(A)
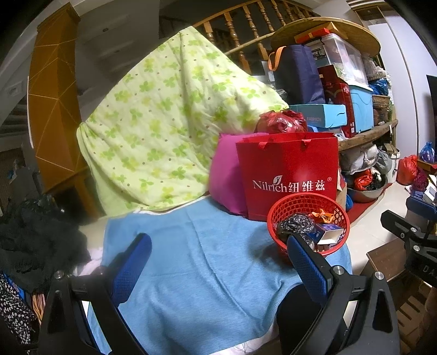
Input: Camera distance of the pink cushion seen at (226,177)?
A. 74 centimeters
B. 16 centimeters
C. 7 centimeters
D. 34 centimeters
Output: A
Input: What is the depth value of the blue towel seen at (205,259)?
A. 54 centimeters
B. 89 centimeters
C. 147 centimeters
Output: A
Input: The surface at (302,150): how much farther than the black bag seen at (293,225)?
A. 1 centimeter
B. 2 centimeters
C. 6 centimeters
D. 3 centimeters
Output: C
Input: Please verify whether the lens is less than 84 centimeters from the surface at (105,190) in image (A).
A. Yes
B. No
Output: B
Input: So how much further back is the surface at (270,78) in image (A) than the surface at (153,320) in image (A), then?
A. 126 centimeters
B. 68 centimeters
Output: B
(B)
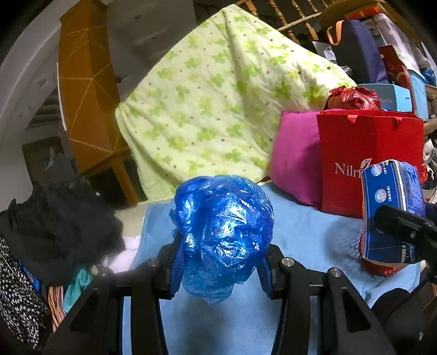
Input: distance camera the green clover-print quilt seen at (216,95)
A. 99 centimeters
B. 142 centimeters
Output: A
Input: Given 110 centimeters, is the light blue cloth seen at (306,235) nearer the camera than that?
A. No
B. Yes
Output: B
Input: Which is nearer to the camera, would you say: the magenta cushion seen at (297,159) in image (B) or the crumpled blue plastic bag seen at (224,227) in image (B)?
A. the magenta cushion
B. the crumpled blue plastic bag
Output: B
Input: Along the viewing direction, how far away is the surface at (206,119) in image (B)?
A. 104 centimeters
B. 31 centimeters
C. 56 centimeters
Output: A
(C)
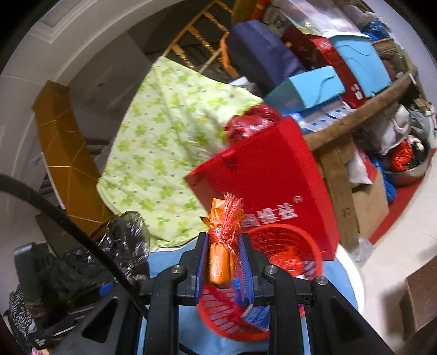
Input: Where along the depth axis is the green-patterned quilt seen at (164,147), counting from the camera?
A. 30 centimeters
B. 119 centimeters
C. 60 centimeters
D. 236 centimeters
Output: B
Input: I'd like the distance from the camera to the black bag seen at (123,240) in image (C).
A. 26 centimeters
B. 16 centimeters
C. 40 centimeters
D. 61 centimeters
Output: B
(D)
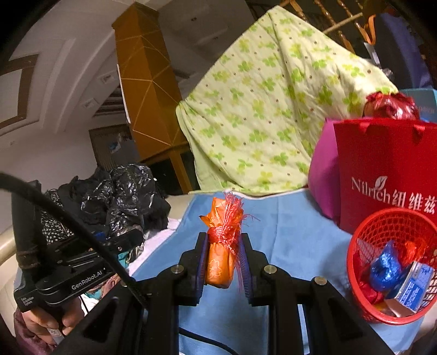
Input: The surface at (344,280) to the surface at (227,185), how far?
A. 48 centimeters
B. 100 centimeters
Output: B
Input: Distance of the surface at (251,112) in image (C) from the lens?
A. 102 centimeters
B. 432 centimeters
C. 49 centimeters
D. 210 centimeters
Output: C
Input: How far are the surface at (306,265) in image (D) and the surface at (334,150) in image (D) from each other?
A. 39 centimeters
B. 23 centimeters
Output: A
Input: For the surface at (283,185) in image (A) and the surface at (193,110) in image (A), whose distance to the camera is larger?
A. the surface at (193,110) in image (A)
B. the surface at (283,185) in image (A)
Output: A
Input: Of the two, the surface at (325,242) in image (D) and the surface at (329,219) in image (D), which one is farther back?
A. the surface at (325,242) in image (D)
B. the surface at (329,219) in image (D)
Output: B
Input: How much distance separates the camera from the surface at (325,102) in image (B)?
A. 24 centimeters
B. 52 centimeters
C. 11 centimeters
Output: B
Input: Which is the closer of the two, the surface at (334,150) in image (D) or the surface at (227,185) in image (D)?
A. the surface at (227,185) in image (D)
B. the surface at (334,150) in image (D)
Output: B
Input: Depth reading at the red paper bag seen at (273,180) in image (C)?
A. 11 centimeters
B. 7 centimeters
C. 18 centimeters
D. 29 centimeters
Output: D
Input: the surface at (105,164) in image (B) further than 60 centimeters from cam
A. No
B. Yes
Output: B
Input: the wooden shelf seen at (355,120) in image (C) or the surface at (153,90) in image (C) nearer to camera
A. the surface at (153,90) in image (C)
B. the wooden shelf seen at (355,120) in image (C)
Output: B
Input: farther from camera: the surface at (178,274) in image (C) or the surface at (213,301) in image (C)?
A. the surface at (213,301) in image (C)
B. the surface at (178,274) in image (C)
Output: A
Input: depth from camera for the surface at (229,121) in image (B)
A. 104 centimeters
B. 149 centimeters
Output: A
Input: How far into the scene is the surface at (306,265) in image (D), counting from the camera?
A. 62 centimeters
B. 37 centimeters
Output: B
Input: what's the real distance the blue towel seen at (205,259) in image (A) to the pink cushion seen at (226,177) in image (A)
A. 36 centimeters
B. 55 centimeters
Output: A
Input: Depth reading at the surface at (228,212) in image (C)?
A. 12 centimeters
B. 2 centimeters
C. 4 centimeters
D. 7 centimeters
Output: A
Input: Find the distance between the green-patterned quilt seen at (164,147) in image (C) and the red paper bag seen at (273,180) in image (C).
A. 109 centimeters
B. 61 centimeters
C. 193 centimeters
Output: A
